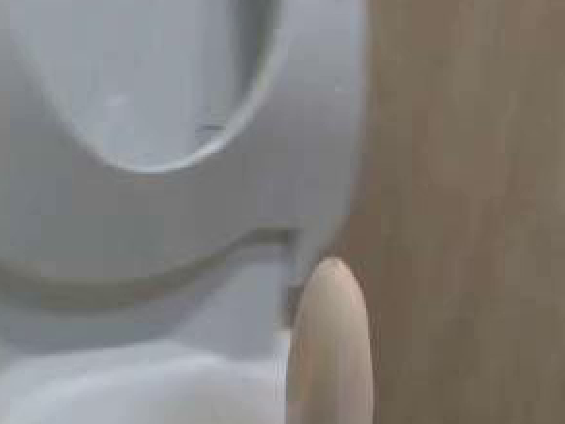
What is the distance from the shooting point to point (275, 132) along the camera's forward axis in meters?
0.460

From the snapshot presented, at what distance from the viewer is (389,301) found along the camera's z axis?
0.856m

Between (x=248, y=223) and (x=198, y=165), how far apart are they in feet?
0.229

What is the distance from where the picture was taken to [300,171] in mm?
489

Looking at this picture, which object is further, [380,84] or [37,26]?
[380,84]

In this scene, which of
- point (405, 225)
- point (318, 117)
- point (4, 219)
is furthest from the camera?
point (405, 225)

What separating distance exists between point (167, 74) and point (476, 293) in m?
0.467

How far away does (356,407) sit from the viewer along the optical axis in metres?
0.162

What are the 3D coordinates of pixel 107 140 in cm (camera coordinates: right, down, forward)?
(-11.9, -3.5, 43.9)

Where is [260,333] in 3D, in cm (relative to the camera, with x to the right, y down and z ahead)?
(-1.9, 7.8, 53.0)

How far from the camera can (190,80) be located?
0.479 m

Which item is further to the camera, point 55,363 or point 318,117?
point 318,117

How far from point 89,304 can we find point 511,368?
524mm

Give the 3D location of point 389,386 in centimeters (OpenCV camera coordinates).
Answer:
(15.0, 18.2, 85.7)

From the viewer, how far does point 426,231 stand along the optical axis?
0.820 metres

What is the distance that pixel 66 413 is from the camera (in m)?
0.401

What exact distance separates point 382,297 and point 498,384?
0.186 metres

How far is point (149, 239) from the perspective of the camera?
1.379 feet

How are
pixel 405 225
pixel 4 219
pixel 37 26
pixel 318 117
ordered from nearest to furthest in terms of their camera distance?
pixel 4 219 → pixel 37 26 → pixel 318 117 → pixel 405 225

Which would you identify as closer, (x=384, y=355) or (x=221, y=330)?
(x=221, y=330)

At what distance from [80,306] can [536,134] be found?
0.538 metres

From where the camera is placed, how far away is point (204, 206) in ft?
1.437

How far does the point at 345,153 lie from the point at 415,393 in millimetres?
404
